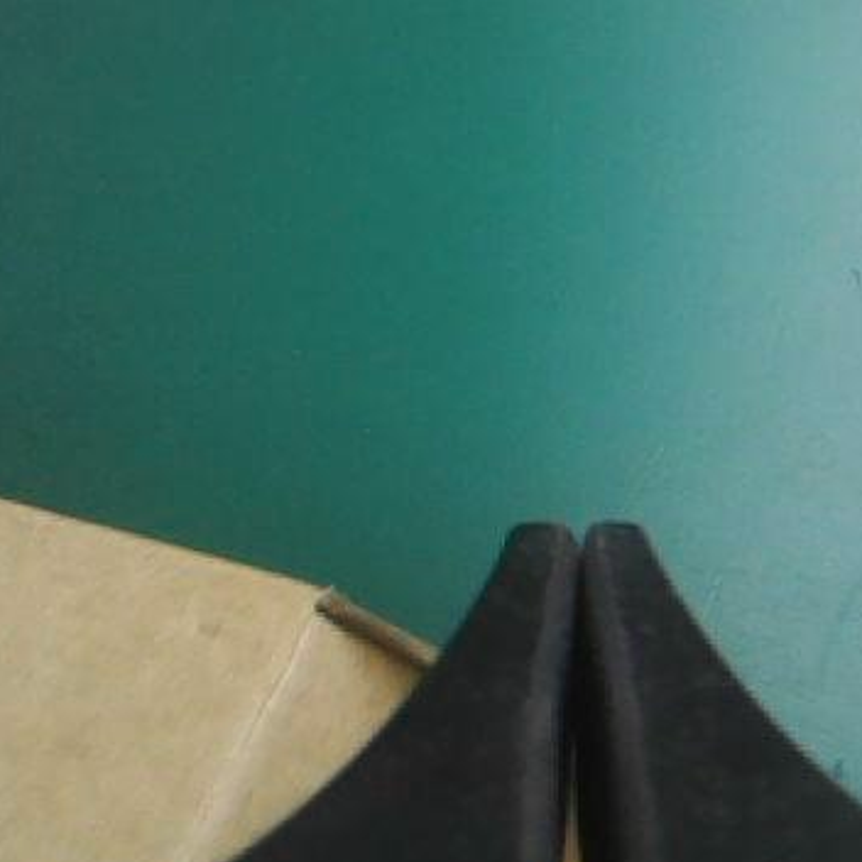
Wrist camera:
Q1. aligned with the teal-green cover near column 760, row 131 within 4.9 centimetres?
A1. No.

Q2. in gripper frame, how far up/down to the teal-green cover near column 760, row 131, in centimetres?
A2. Down: 3.8 centimetres.

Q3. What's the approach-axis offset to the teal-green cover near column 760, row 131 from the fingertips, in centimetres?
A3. 37.6 centimetres.

